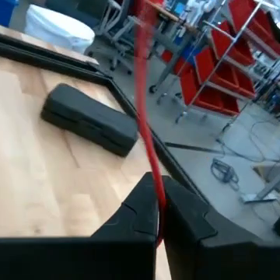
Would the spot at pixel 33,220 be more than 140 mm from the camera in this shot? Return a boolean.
True
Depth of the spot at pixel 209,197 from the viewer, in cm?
208.3 cm.
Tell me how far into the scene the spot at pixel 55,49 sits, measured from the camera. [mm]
654 mm.
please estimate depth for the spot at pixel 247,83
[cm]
339.6 cm.
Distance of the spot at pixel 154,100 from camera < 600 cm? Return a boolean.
True
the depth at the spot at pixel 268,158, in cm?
369.1 cm.
